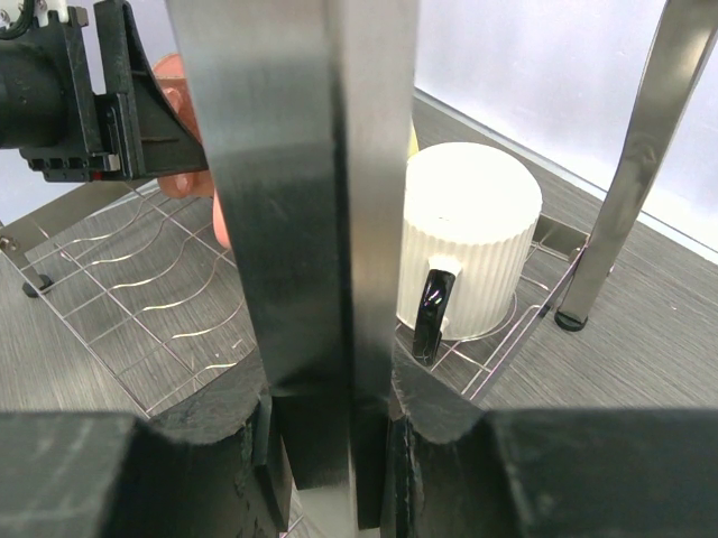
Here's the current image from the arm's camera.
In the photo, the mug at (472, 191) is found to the right of the gripper.
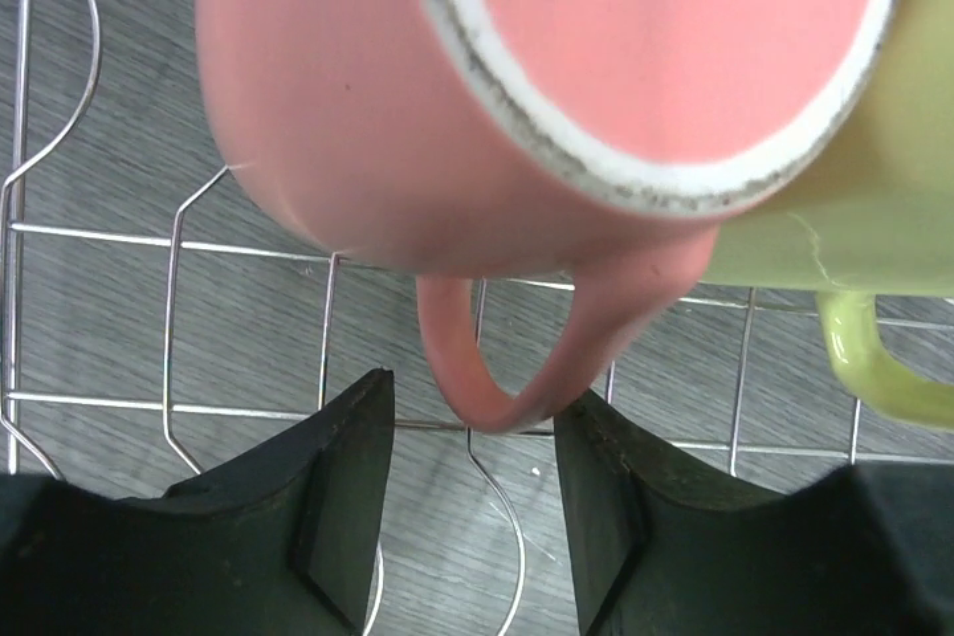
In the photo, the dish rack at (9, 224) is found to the left of the gripper.
